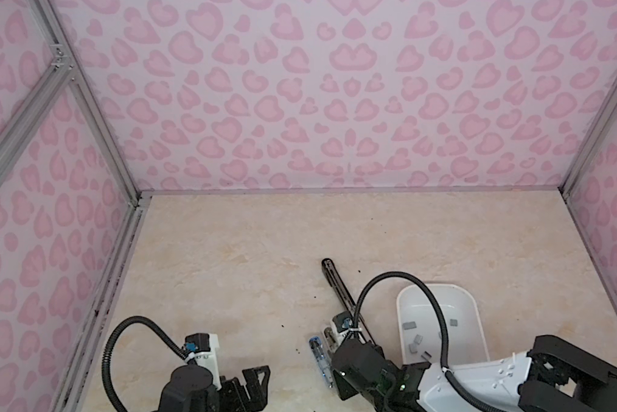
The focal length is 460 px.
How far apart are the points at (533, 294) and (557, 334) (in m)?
0.11
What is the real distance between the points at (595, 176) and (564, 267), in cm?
27.4
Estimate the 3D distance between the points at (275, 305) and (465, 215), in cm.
54.8
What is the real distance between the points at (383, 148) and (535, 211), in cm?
43.6
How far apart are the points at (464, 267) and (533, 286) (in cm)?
15.7
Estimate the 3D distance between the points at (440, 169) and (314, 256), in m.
0.43
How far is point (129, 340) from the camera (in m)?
0.96
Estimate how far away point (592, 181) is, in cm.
116.9
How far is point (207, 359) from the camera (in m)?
0.73
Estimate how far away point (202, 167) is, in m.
1.21
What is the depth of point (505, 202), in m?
1.21
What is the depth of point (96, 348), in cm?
97.5
